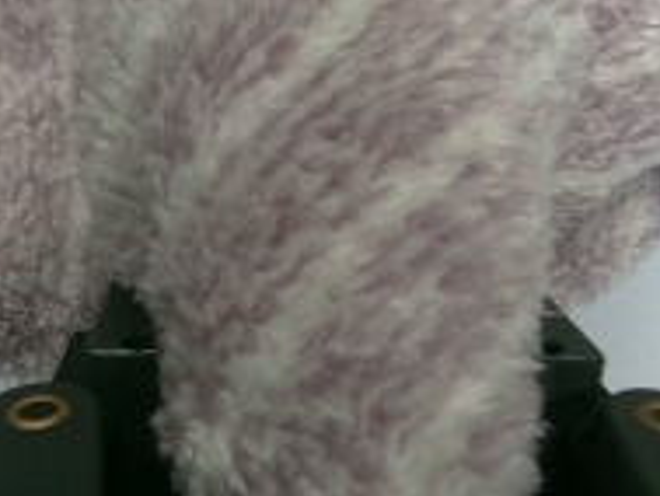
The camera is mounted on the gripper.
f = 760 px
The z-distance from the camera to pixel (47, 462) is 6.1 cm.
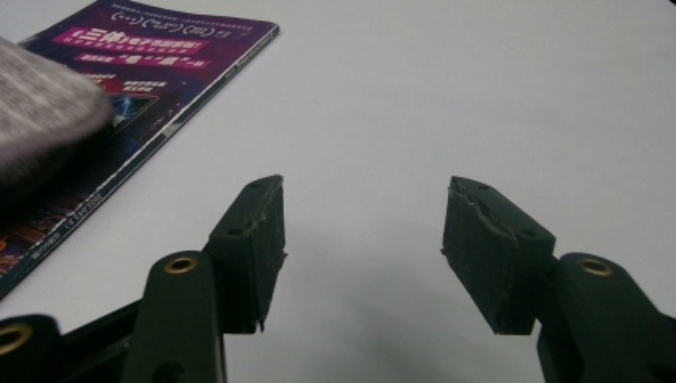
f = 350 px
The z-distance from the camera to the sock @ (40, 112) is 16.3 cm.
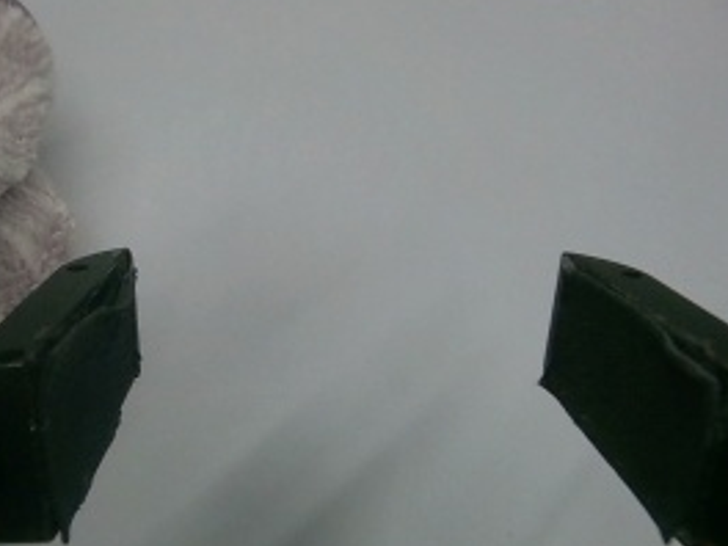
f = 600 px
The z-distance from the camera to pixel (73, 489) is 7.0 cm.
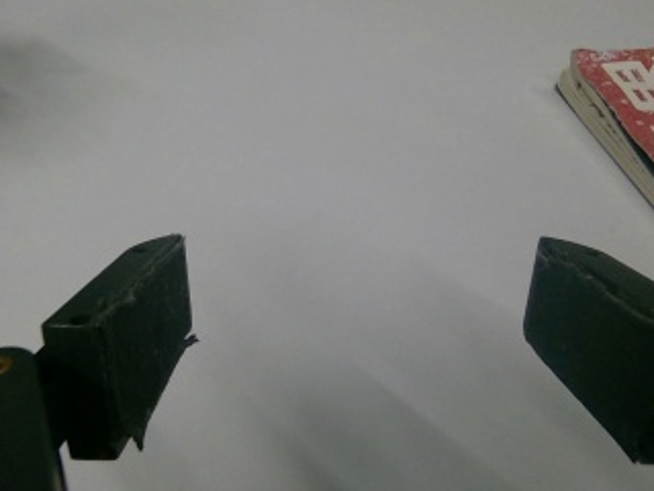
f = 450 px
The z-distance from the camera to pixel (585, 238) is 16.7 cm.
